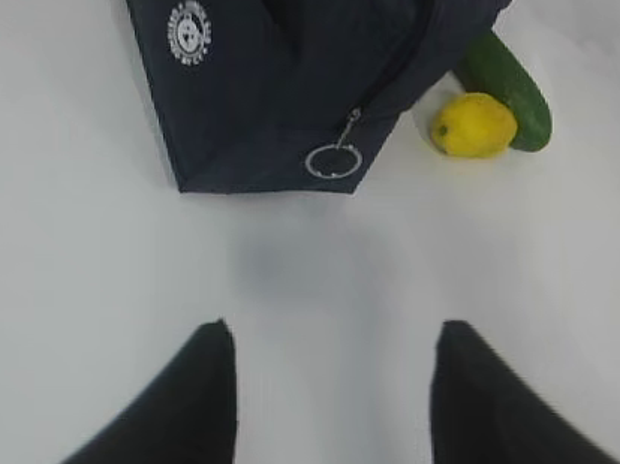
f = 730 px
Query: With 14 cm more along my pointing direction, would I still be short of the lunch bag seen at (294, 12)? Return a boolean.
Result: True
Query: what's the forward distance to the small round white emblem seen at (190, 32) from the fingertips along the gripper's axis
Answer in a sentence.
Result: Along the tool axis, the small round white emblem seen at (190, 32) sits beyond the tool tip by 30.0 cm.
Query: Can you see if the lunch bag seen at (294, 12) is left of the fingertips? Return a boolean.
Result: True
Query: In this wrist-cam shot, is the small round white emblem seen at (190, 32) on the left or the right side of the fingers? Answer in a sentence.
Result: From the hand's current position, the small round white emblem seen at (190, 32) is to the left.
